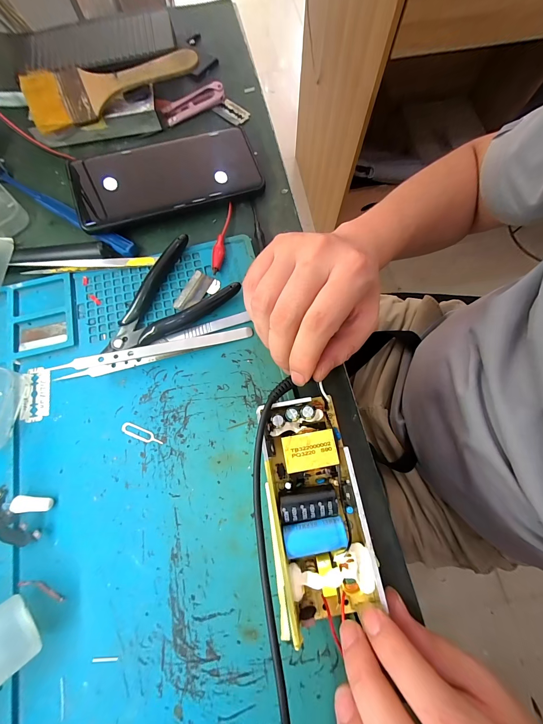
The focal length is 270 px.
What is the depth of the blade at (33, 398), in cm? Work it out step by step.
Edge pixels: (38, 367), (34, 422)
Real size ≈ 4.2 cm
Size in pixels = sqrt((38 - 34)^2 + (422 - 367)^2) = 55 px
Distance = focal length * real size / size in pixels = 270 * 4.2 / 55 = 20.6 cm
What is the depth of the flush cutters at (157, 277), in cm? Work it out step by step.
Edge pixels: (104, 351), (240, 283)
Real size ≈ 12.6 cm
Size in pixels = sqrt((240 - 104)^2 + (351 - 283)^2) = 152 px
Distance = focal length * real size / size in pixels = 270 * 12.6 / 152 = 22.4 cm
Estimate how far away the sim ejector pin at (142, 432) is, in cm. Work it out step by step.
Edge pixels: (121, 425), (162, 444)
Real size ≈ 3.3 cm
Size in pixels = sqrt((162 - 121)^2 + (444 - 425)^2) = 45 px
Distance = focal length * real size / size in pixels = 270 * 3.3 / 45 = 19.8 cm
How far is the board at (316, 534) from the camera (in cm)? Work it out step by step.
Edge pixels: (284, 401), (333, 617)
Real size ≈ 14.3 cm
Size in pixels = sqrt((333 - 284)^2 + (617 - 401)^2) = 221 px
Distance = focal length * real size / size in pixels = 270 * 14.3 / 221 = 17.5 cm
